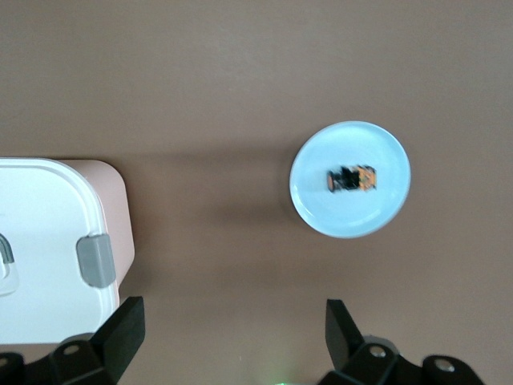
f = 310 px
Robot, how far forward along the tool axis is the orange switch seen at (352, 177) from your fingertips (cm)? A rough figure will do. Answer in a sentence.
The remaining forward travel before the fingers are even with the orange switch seen at (352, 177) is 31 centimeters.

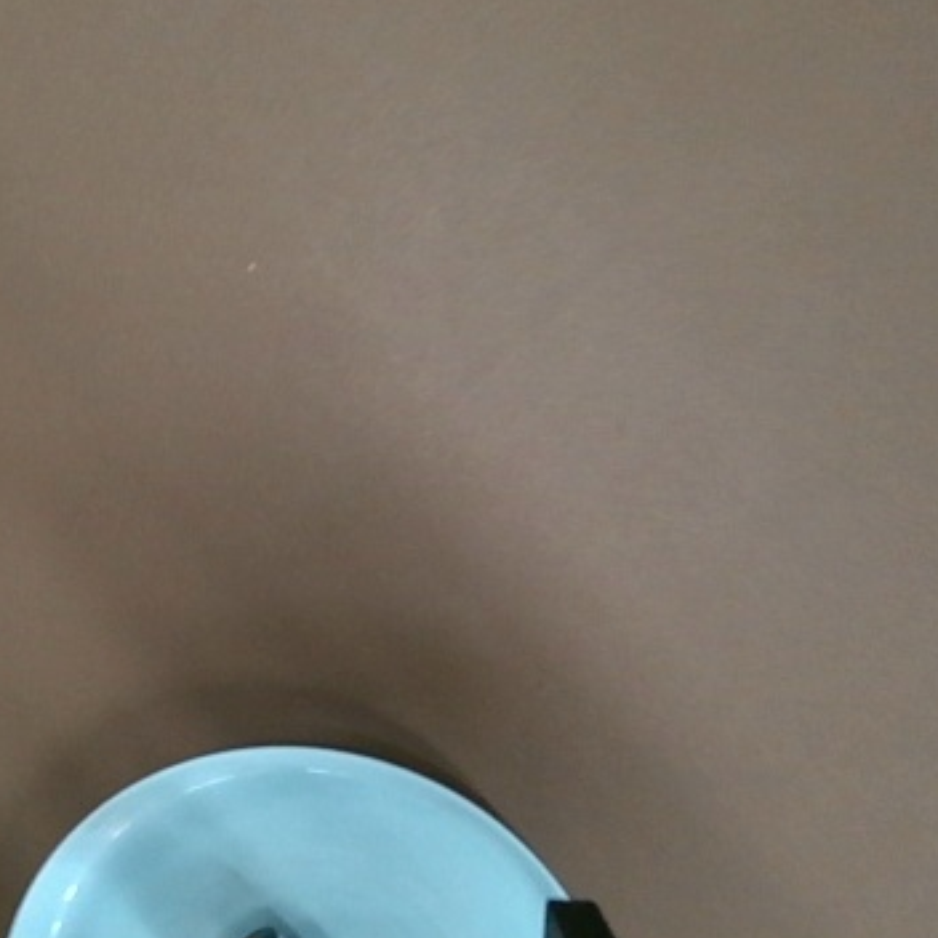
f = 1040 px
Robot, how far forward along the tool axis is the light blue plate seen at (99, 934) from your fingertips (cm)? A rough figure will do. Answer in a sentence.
The remaining forward travel before the fingers are even with the light blue plate seen at (99, 934) is 14 centimeters.

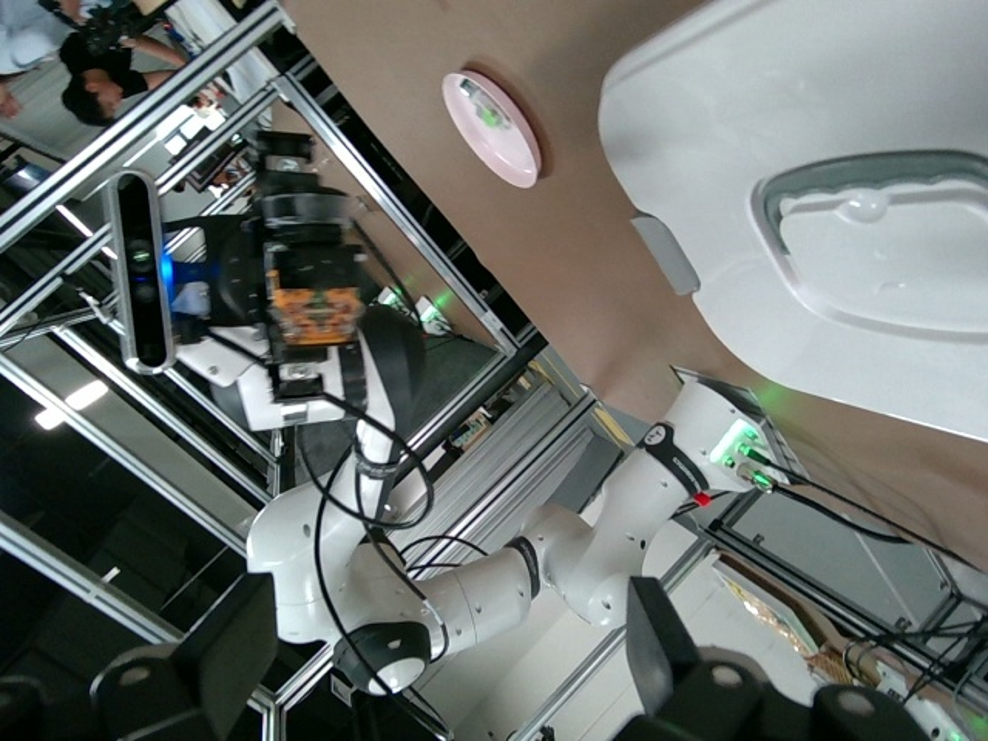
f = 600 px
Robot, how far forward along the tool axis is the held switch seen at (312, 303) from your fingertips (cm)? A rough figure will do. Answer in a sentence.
The remaining forward travel before the fingers are even with the held switch seen at (312, 303) is 17 centimeters.

